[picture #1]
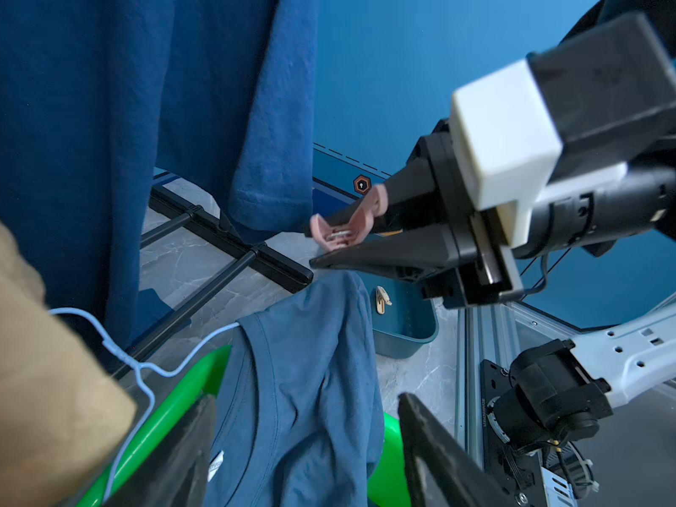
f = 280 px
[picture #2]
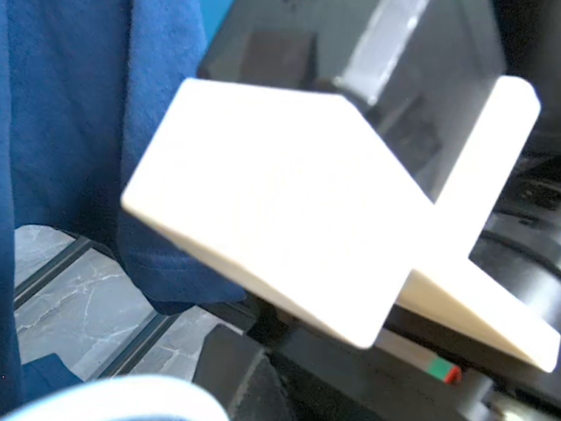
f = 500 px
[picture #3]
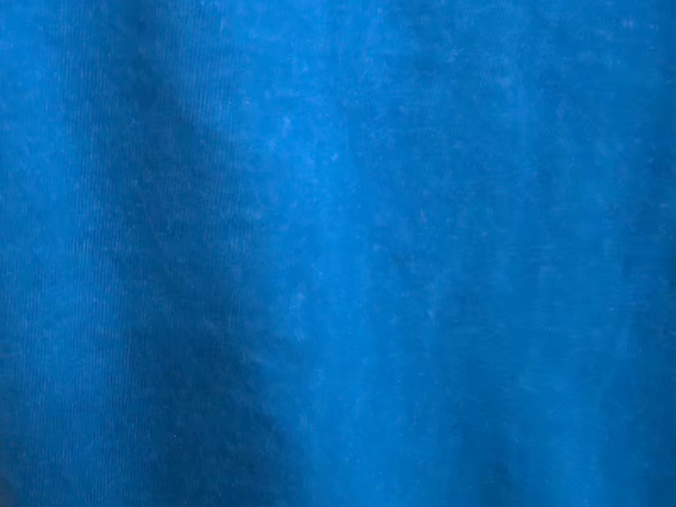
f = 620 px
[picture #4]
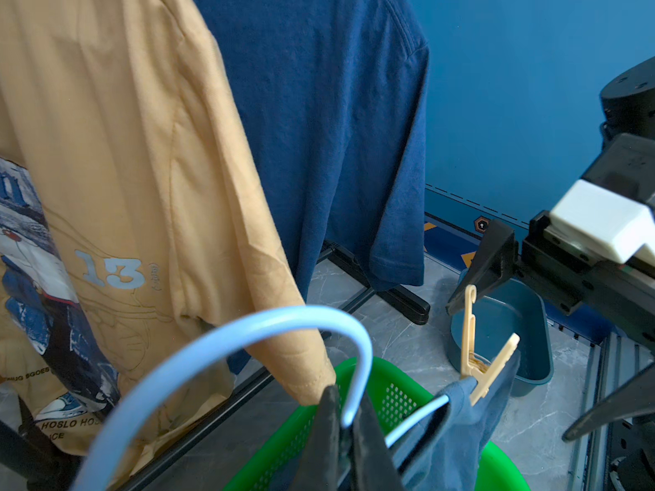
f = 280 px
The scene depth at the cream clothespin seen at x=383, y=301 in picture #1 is 55 cm.
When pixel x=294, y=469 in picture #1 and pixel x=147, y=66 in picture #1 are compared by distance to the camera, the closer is pixel x=147, y=66 in picture #1.
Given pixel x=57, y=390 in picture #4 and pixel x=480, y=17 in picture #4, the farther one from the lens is pixel x=480, y=17 in picture #4.
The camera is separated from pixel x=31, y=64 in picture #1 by 14 cm.
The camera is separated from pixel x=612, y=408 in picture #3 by 17 cm.
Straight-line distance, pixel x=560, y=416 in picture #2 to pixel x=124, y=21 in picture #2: 17 cm.
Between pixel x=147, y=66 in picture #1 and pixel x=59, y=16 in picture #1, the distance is 5 cm.
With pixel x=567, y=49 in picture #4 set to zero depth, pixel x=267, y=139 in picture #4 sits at -18 cm.
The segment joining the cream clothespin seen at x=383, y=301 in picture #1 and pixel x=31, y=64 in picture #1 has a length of 51 cm.
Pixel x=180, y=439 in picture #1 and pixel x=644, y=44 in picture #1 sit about 15 cm from each other.
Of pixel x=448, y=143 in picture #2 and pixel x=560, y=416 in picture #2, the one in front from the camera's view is pixel x=448, y=143 in picture #2.
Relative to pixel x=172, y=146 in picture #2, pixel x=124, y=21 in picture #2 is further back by 12 cm.
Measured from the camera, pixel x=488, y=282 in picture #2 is 9 cm away.
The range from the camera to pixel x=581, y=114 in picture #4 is 48 cm.
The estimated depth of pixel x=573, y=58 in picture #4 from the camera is 46 cm.
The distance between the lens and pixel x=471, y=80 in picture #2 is 8 cm.
